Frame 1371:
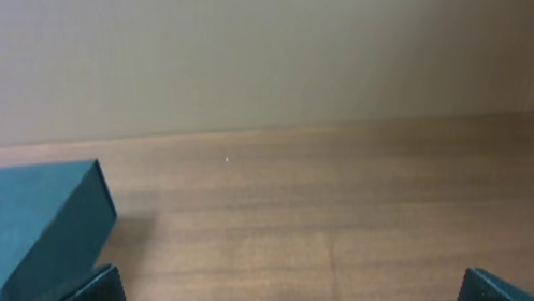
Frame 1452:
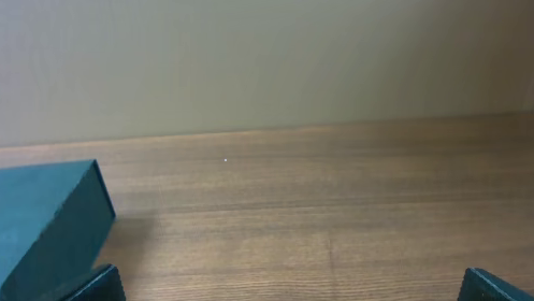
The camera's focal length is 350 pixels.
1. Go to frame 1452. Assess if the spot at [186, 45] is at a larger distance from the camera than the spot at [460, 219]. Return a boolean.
true
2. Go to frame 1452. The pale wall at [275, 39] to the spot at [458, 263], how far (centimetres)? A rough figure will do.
42cm
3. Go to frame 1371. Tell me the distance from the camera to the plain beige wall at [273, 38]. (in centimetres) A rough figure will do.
57cm.
